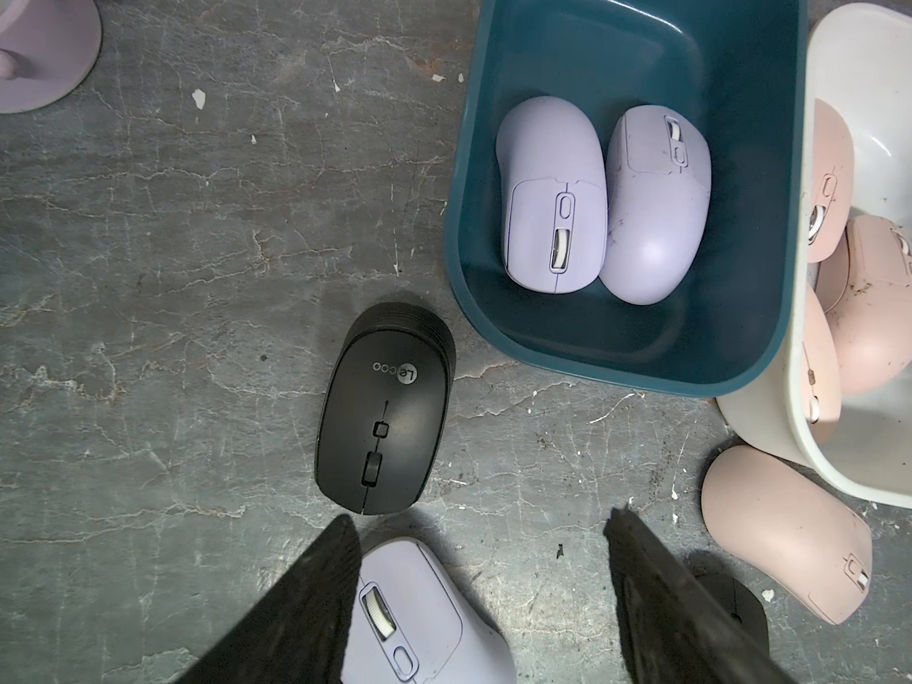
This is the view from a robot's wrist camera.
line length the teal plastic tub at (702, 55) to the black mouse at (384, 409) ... 28.9 cm
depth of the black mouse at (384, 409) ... 18.2 cm
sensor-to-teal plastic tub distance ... 25.5 cm
